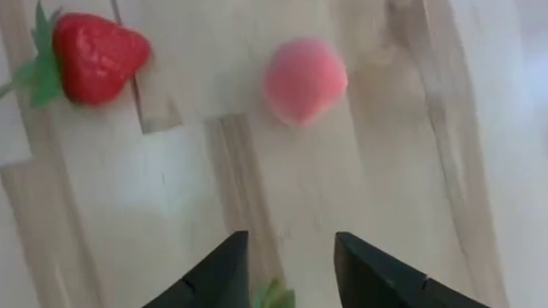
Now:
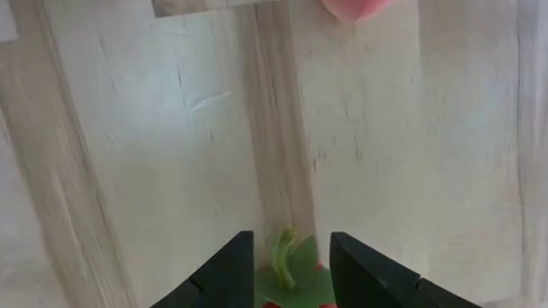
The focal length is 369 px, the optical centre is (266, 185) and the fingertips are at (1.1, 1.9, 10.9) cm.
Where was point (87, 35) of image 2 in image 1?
[89, 153]
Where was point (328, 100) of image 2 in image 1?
[287, 185]
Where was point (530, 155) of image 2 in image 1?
[463, 213]
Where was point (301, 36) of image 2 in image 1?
[260, 139]
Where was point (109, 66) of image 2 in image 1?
[107, 175]
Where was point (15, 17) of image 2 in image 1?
[30, 142]
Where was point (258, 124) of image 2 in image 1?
[230, 209]
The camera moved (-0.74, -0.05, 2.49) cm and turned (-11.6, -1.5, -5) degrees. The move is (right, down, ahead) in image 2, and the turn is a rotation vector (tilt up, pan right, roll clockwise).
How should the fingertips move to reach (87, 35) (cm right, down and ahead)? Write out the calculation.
In image 1: (89, 153)
Lens distortion: small
Without the rotation = (89, 153) rotated by (11.6, 1.5, 5) degrees = (100, 61)
Disparity in y = 61 - 35 = 26 px
Pixels from centre = 61 - 185 = -124 px
Depth = (focal length * move down - pixels from centre * move ahead) / disparity = (369 * (-0.05) - (-124) * 2.49) / 26 = (-18.45 - (-308.76)) / 26 = 290.31 / 26 = 11.2 cm
Right of the camera = (x - centre x) * depth / focal length = (87 - 266) * 11.2 / 369 = -5.4 cm
Down from the camera = (y - centre y) * depth / focal length = (35 - 185) * 11.2 / 369 = -4.6 cm
Offset = (right, down, depth) - fingertips = (-5.4, -4.6, 11.2) - (1.1, 1.9, 10.9) = (-6.5, -6.5, 0.3) cm
Is that point where the fingertips would close? no
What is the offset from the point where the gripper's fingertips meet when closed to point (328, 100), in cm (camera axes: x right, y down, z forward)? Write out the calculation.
In image 1: (287, 185)
Lens distortion: small
Without the rotation = (287, 185) rotated by (11.6, 1.5, 5) degrees = (300, 112)
Disparity in x = 300 - 328 = -28 px
Pixels from centre = 300 - 266 = 34 px
Depth = (focal length * move right - pixels from centre * move ahead) / disparity = (369 * (-0.74) - 34 * 2.49) / (-28) = (-273.06 - 84.66) / (-28) = -357.72 / (-28) = 12.8 cm
Right of the camera = (x - centre x) * depth / focal length = (328 - 266) * 12.8 / 369 = 2.2 cm
Down from the camera = (y - centre y) * depth / focal length = (100 - 185) * 12.8 / 369 = -2.9 cm
Offset = (right, down, depth) - fingertips = (2.2, -2.9, 12.8) - (1.1, 1.9, 10.9) = (1.1, -4.8, 1.9) cm
Is that point where the fingertips would close? no
